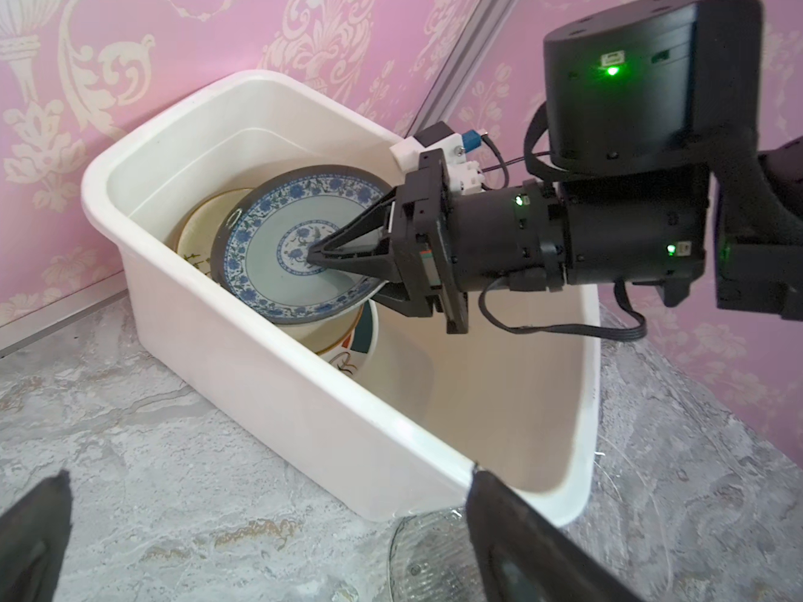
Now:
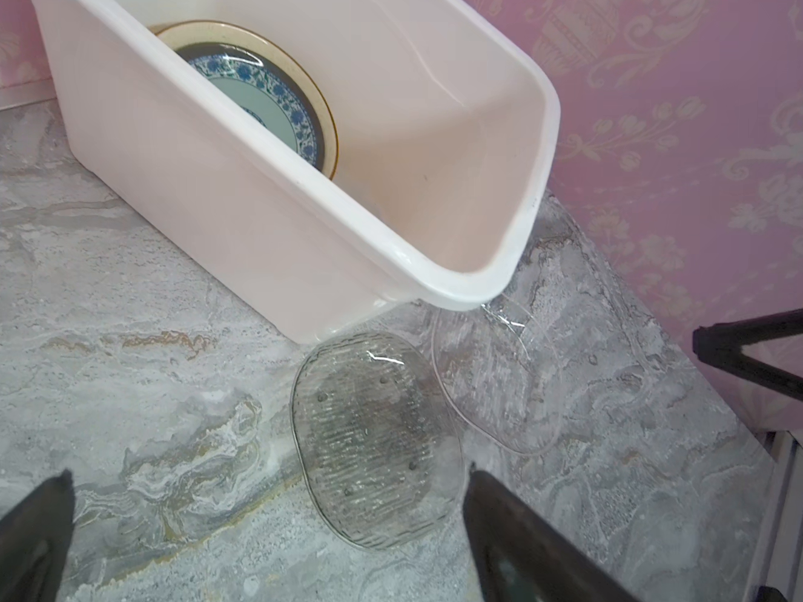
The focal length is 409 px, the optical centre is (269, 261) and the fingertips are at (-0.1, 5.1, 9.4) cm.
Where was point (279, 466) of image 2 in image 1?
out of view
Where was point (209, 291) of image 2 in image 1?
[286, 468]
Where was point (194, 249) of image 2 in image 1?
[261, 433]
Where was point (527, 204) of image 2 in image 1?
[587, 398]
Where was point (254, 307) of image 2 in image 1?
[324, 487]
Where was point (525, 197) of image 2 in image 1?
[583, 390]
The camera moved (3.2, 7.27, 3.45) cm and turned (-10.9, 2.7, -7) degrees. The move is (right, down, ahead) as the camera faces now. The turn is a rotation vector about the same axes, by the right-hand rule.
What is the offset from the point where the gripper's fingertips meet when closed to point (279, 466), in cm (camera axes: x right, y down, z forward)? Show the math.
Same point in image 1: out of view, so can't triangulate
Depth ~ 30.3 cm
Right of the camera ~ 0.8 cm
Down from the camera ~ 14.2 cm
From the fingertips = (right, down, depth) - fingertips = (0.8, 14.2, 30.3) - (-0.1, 5.1, 9.4) = (0.9, 9.1, 20.9) cm
Between the fingers? no
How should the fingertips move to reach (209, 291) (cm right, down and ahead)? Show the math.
Same point in image 1: (286, 468)
Lens distortion: small, but non-square pixels can throw off triangulation
Depth ~ 34.0 cm
Right of the camera ~ -5.0 cm
Down from the camera ~ 2.3 cm
From the fingertips = (right, down, depth) - fingertips = (-5.0, 2.3, 34.0) - (-0.1, 5.1, 9.4) = (-4.9, -2.8, 24.6) cm
Between the fingers? no
